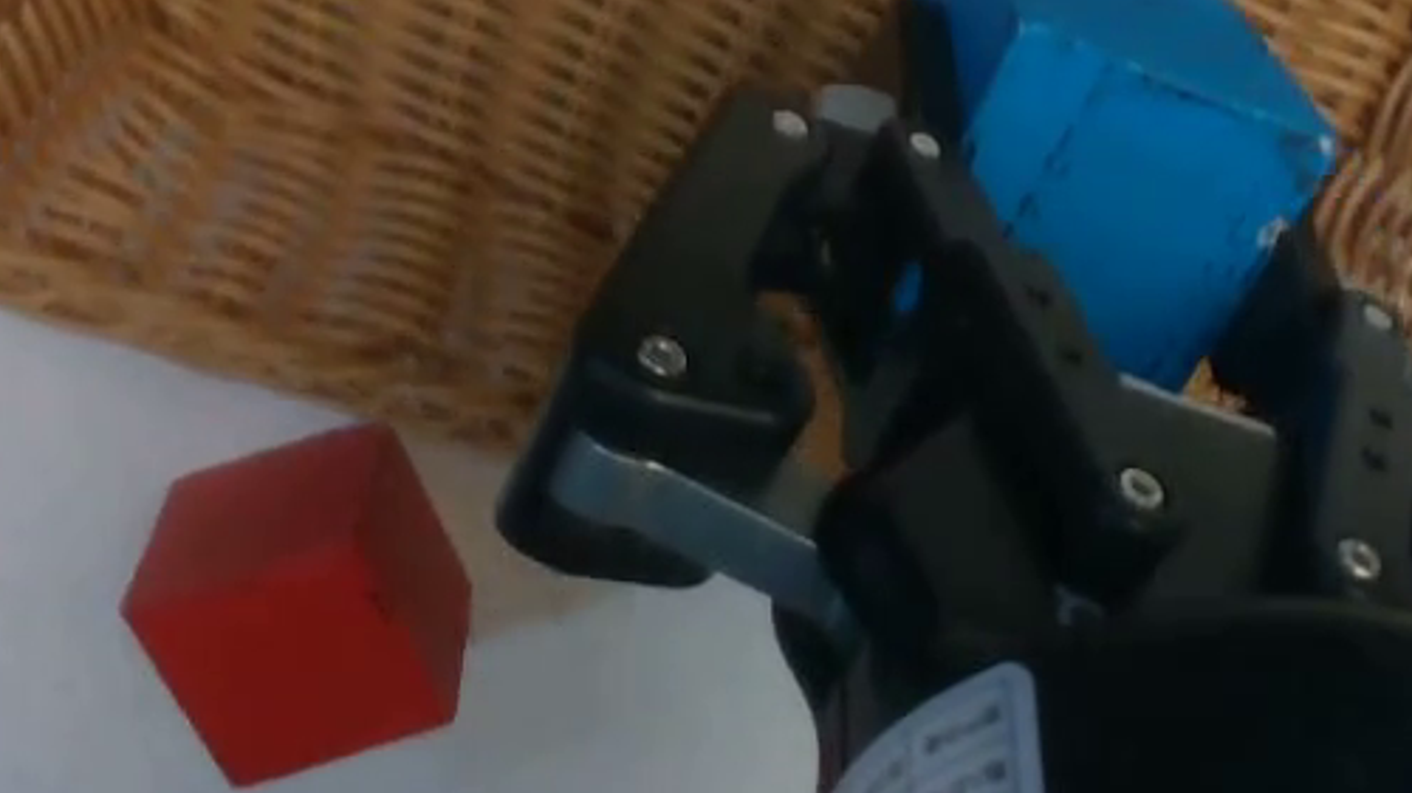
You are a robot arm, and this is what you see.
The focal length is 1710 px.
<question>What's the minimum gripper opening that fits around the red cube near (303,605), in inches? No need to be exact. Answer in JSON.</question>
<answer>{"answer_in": 3}</answer>
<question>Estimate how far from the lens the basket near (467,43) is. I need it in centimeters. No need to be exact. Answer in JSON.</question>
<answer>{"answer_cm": 33}</answer>
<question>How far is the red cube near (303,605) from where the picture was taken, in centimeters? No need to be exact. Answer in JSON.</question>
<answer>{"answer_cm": 34}</answer>
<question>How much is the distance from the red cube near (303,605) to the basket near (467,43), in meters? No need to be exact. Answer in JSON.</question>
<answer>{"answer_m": 0.12}</answer>
